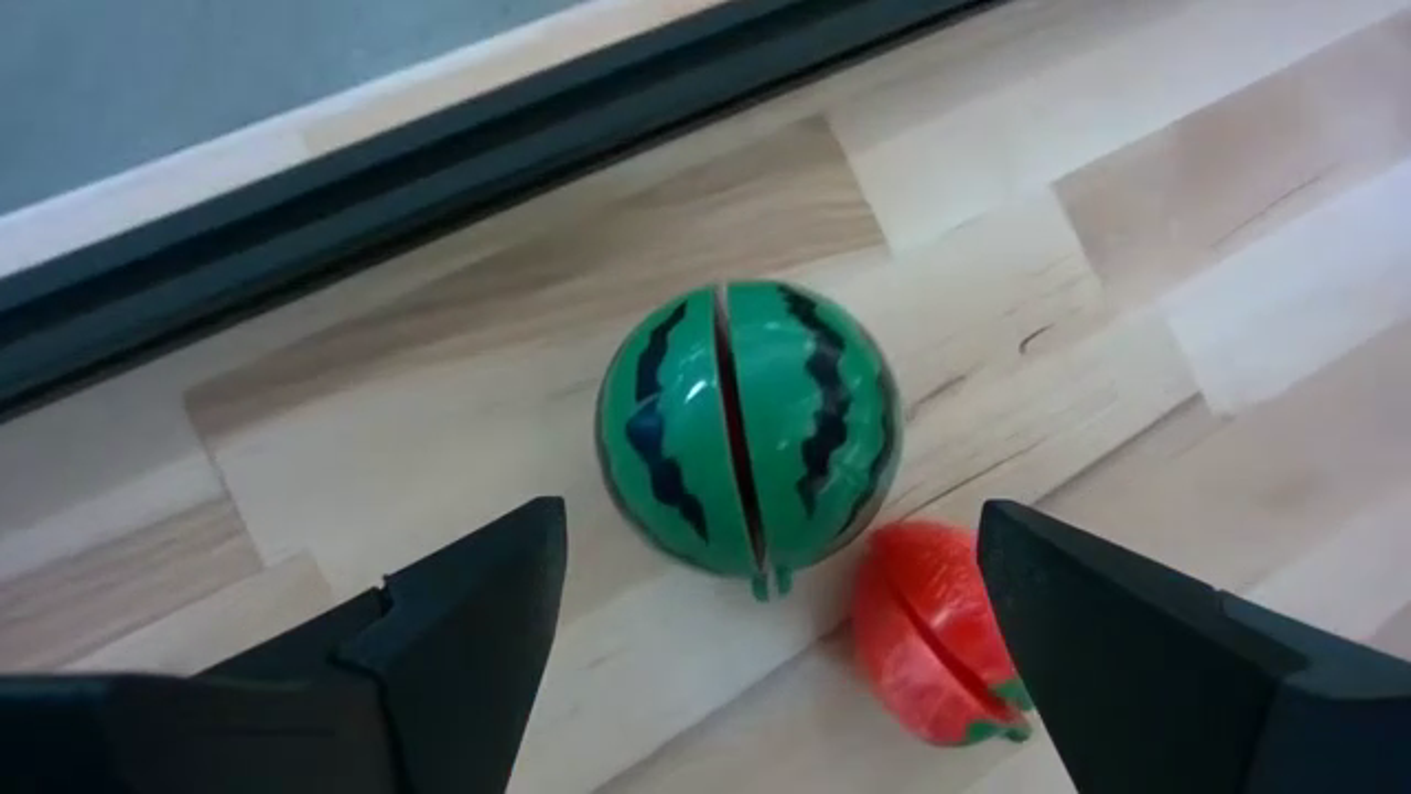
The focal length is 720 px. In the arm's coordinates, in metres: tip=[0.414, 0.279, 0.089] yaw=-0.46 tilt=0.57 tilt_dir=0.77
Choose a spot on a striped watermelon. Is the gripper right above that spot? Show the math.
Striped watermelon: pixel (746, 459)
Going straight down, the gripper lands at: (748, 529)
Offset right in the image ≈ -0.001 m
Offset up in the image ≈ 0.012 m
Image right, in the arm's axes = (cos(yaw), sin(yaw)) = (cos(-0.46), sin(-0.46)) = (0.896, -0.444)
Image up, in the arm's axes = (-sin(yaw), cos(yaw)) = (0.444, 0.896)
Move = offset right × image right + offset up × image up = -0.001 × (0.896, -0.444) + 0.012 × (0.444, 0.896) = (0.004, 0.011) m
Target = tip + move = (0.414, 0.279) + (0.004, 0.011) = (0.418, 0.290) m
Length of the move = √(0.004² + 0.011²) = 0.012 m
Lined up (within 0.02 m)? 0.012 < 0.02, so yes
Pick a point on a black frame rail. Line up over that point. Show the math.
Black frame rail: pixel (442, 188)
Going straight down, the gripper lands at: (748, 529)
Offset right in the image ≈ -0.061 m
Offset up in the image ≈ 0.074 m
Image right, in the arm's axes = (cos(yaw), sin(yaw)) = (cos(-0.46), sin(-0.46)) = (0.896, -0.444)
Image up, in the arm's axes = (-sin(yaw), cos(yaw)) = (0.444, 0.896)
Move = offset right × image right + offset up × image up = -0.061 × (0.896, -0.444) + 0.074 × (0.444, 0.896) = (-0.022, 0.093) m
Target = tip + move = (0.414, 0.279) + (-0.022, 0.093) = (0.392, 0.372) m
Length of the move = √((-0.022)² + 0.093²) = 0.096 m
Already lined up (within 0.02 m)? 0.096 ≥ 0.02, so no
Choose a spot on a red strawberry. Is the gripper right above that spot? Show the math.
Red strawberry: pixel (940, 631)
Going straight down, the gripper lands at: (748, 529)
Offset right in the image ≈ 0.046 m
Offset up in the image ≈ -0.022 m
Image right, in the arm's axes = (cos(yaw), sin(yaw)) = (cos(-0.46), sin(-0.46)) = (0.896, -0.444)
Image up, in the arm's axes = (-sin(yaw), cos(yaw)) = (0.444, 0.896)
Move = offset right × image right + offset up × image up = 0.046 × (0.896, -0.444) + (-0.022) × (0.444, 0.896) = (0.031, -0.040) m
Target = tip + move = (0.414, 0.279) + (0.031, -0.040) = (0.445, 0.239) m
Length of the move = √(0.031² + (-0.040)²) = 0.051 m
Lined up (within 0.02 m)? 0.051 ≥ 0.02, so no
